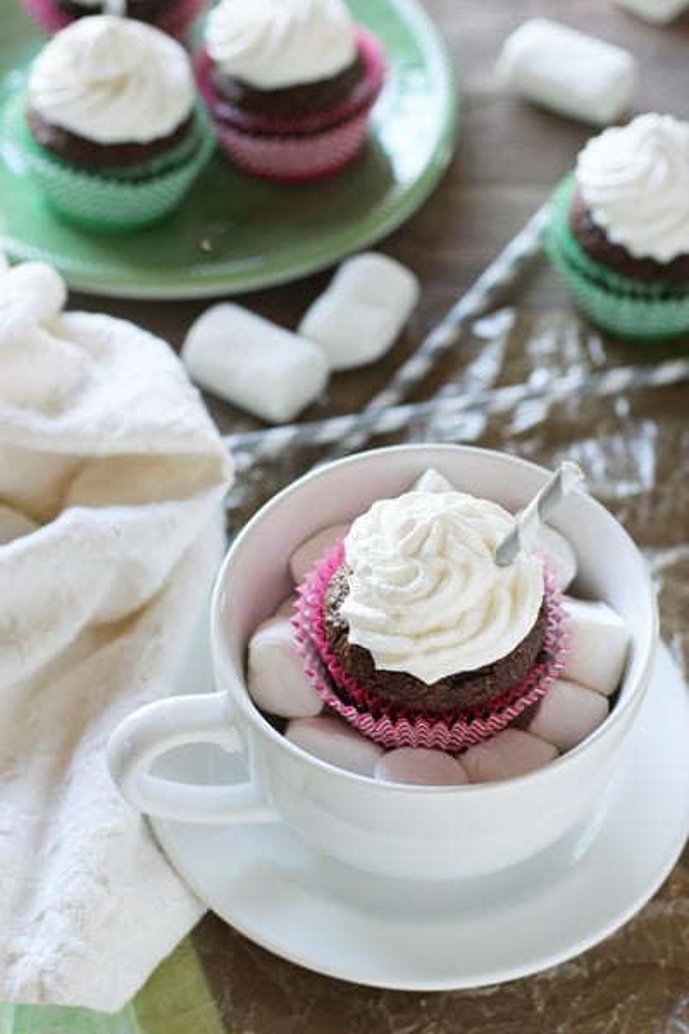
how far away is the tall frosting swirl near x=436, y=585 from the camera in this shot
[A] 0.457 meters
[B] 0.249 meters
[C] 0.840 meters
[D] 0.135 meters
[A] 0.457 meters

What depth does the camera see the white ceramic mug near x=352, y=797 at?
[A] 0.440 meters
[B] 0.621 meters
[A] 0.440 meters

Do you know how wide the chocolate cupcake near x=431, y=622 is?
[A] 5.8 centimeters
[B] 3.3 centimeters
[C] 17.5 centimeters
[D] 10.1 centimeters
[A] 5.8 centimeters

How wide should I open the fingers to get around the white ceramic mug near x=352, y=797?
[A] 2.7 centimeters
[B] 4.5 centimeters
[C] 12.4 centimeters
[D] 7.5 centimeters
[C] 12.4 centimeters

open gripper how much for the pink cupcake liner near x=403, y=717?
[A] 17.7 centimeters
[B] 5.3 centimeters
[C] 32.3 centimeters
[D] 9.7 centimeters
[B] 5.3 centimeters

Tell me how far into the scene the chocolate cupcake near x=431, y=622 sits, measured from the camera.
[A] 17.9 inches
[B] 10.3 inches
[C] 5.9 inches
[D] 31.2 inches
[A] 17.9 inches

